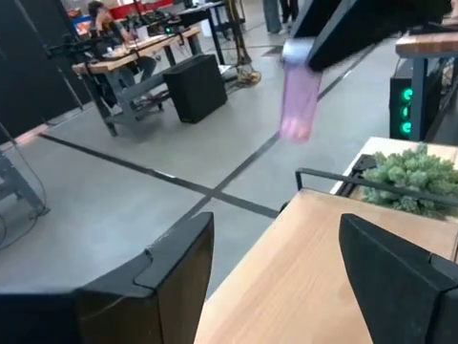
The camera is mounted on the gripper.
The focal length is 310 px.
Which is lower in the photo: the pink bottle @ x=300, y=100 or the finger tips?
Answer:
the finger tips
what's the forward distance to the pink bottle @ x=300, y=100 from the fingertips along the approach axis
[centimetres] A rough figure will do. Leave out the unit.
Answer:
8
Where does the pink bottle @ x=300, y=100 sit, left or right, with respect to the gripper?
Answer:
right
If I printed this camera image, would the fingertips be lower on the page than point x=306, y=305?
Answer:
no
